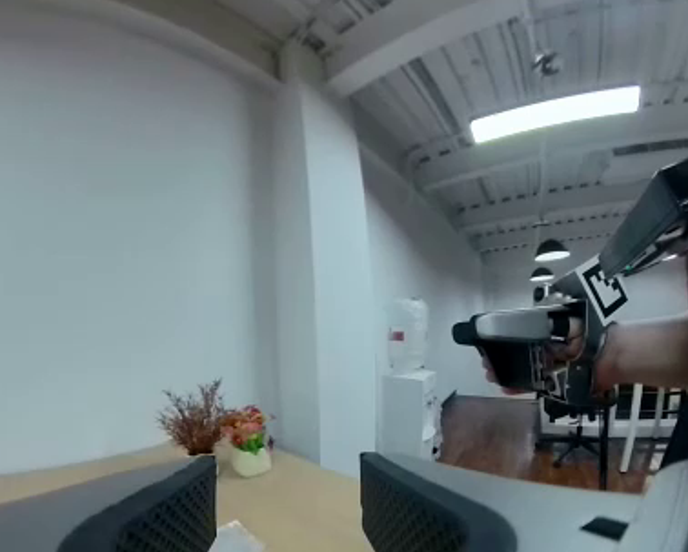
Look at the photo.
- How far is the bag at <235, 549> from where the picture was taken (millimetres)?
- Around 334 mm
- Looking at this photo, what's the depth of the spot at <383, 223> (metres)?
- Around 2.711 m
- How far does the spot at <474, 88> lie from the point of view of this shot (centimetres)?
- Around 244.7 cm
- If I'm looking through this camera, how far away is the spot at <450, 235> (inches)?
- Around 182.3 in
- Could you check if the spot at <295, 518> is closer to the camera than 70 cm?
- Yes
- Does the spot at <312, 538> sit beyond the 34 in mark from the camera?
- No
